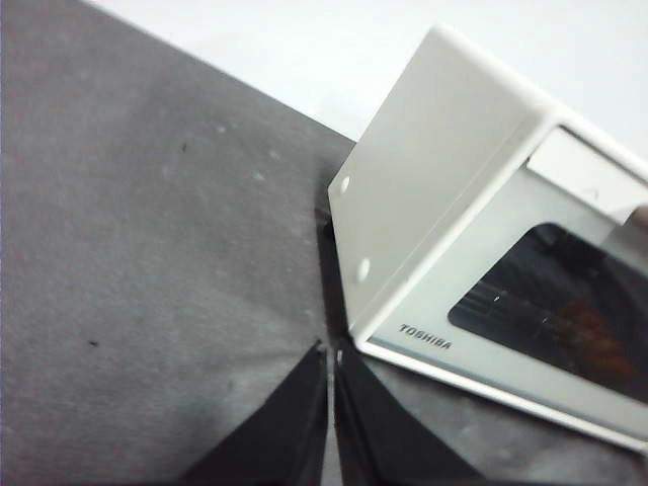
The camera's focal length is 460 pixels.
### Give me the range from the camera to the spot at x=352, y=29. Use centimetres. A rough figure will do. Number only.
64

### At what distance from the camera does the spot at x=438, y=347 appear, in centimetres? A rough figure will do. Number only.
31

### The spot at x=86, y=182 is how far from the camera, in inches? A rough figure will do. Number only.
13

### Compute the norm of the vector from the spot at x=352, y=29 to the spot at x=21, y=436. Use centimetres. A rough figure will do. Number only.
61

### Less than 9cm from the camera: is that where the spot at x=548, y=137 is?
No

